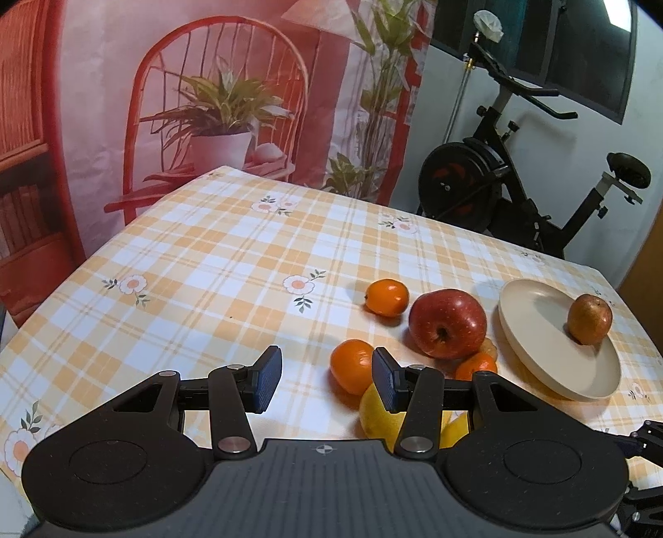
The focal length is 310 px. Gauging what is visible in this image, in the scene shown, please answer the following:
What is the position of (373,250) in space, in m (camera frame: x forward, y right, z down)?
(0.382, 0.061, -0.037)

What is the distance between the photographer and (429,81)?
4.170ft

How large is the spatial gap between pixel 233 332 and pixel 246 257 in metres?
0.109

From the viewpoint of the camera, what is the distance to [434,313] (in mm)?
233

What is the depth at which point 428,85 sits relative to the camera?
4.207 feet

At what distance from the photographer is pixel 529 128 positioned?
1.148 meters

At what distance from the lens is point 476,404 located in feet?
0.248

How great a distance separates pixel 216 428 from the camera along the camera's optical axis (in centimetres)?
6.5

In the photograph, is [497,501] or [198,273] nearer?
[497,501]

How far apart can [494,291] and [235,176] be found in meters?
0.458

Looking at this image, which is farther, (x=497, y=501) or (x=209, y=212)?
(x=209, y=212)

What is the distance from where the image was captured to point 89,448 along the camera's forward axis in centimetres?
4.5

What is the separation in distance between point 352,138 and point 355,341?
2.470ft

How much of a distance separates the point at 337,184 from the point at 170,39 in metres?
0.624

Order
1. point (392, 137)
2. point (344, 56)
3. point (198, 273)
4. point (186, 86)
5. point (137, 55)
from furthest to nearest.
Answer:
point (392, 137)
point (344, 56)
point (186, 86)
point (137, 55)
point (198, 273)

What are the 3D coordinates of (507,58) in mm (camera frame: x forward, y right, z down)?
(1187, 1040, -1268)

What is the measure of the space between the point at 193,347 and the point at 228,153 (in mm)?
478

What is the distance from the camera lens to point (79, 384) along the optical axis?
16.7 cm

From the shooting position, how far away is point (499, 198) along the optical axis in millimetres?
1182

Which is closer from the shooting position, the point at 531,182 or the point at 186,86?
the point at 186,86

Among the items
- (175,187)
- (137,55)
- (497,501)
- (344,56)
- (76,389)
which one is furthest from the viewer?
(344,56)

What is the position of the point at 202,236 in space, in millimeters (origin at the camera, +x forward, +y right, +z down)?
(345, -145, -52)

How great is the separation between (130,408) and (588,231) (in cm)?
162.1
